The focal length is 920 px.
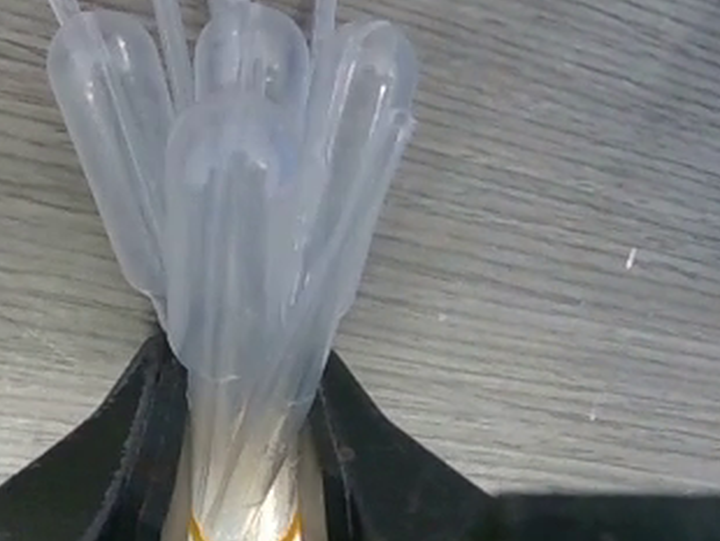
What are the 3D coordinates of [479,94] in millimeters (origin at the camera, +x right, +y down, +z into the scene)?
(17, -25, 133)

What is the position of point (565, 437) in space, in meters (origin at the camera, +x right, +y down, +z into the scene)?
(0.039, 0.032, 0.181)

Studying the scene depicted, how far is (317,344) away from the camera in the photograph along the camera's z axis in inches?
5.24

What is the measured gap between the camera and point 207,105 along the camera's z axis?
0.118 meters

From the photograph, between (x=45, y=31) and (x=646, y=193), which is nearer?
(x=45, y=31)

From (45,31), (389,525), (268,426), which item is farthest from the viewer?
(268,426)

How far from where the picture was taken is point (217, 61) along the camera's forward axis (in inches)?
4.59

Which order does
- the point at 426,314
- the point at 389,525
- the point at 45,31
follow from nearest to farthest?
the point at 389,525 → the point at 45,31 → the point at 426,314

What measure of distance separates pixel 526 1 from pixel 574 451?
95 millimetres

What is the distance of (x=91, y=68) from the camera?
0.376ft

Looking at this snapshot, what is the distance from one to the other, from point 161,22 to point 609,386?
108 millimetres

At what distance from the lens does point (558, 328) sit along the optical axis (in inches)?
6.45

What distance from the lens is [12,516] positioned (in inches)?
3.09

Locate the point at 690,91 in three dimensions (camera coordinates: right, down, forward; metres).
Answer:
(0.049, -0.027, 0.140)

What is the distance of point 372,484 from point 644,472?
11.8 cm

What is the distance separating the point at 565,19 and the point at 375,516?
7.8 cm

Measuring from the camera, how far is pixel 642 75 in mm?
137

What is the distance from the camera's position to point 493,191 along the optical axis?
143 mm

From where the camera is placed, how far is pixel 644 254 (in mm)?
158

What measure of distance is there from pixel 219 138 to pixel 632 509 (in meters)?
0.088

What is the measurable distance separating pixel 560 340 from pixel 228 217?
72 millimetres

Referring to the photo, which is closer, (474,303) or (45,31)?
(45,31)

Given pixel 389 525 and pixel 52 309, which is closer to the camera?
pixel 389 525
